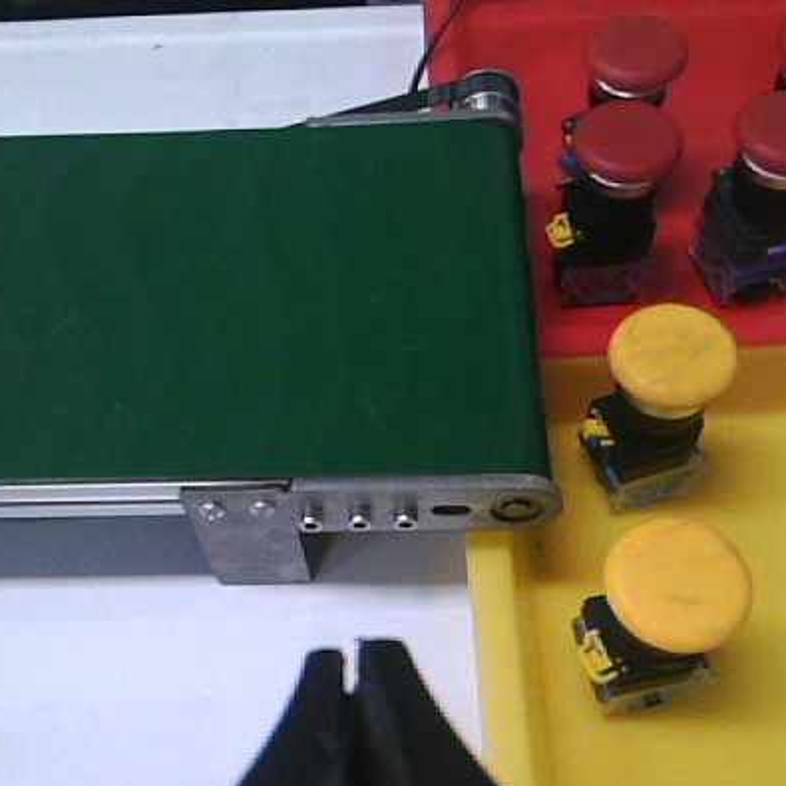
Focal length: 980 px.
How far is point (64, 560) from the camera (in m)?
0.363
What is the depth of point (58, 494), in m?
0.299
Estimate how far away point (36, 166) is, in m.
0.364
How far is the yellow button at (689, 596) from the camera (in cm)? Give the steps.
Actual size ≈ 3.7 cm
Endpoints: (627, 533), (729, 636)
Size in the image = √((729 - 627)² + (636 - 533)²) = 145 px
Distance from the camera = focal length · actual size / size in the image = 980 · 3.7 / 145 = 25.0 cm
